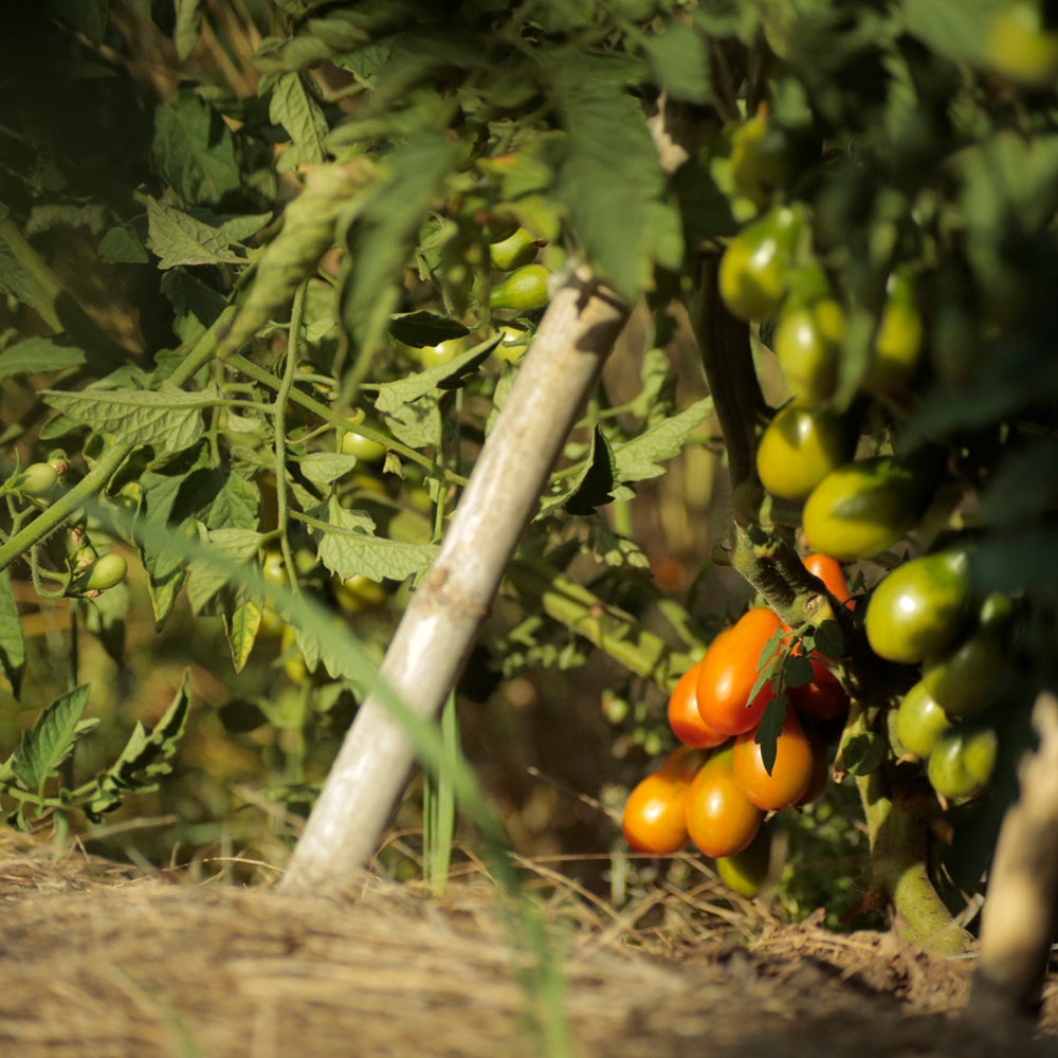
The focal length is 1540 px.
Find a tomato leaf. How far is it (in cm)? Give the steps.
Pixel: (770, 731)
Endpoints: (764, 769), (780, 694)
Size in the image = √((780 - 764)² + (769 - 694)²) = 77 px
Actual size ≈ 3.3 cm
Distance from the camera = focal length · actual size / size in the image = 1540 · 3.3 / 77 = 66.0 cm
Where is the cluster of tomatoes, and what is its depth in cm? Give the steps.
Pixel: (730, 742)
Endpoints: (670, 853), (841, 570)
Size in the image = √((841 - 670)² + (853 - 570)²) = 331 px
Actual size ≈ 15.2 cm
Distance from the camera = focal length · actual size / size in the image = 1540 · 15.2 / 331 = 70.7 cm
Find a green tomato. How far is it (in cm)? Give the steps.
Pixel: (863, 508)
Endpoints: (805, 539), (924, 475)
Size in the image = √((924 - 805)² + (539 - 475)²) = 135 px
Actual size ≈ 4.8 cm
Distance from the camera = focal length · actual size / size in the image = 1540 · 4.8 / 135 = 54.8 cm
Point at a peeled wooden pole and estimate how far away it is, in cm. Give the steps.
Pixel: (458, 582)
Endpoints: (310, 891), (598, 286)
Size in the image = √((598 - 310)² + (891 - 286)²) = 670 px
Actual size ≈ 24.9 cm
Distance from the camera = focal length · actual size / size in the image = 1540 · 24.9 / 670 = 57.2 cm
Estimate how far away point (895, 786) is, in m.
0.72
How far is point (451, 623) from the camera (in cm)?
57.3
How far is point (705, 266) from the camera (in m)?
0.59
